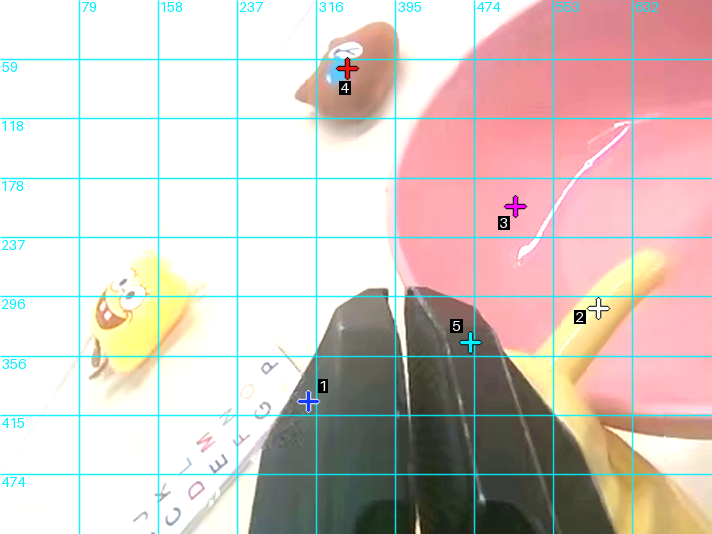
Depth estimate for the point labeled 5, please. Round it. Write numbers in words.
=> three inches
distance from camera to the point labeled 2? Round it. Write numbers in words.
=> five inches
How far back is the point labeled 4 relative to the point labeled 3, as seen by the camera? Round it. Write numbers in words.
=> twelve inches
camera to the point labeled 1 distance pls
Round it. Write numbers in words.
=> three inches
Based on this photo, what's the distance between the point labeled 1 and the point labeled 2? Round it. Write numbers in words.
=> three inches
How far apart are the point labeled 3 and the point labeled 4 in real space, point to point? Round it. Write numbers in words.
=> thirteen inches
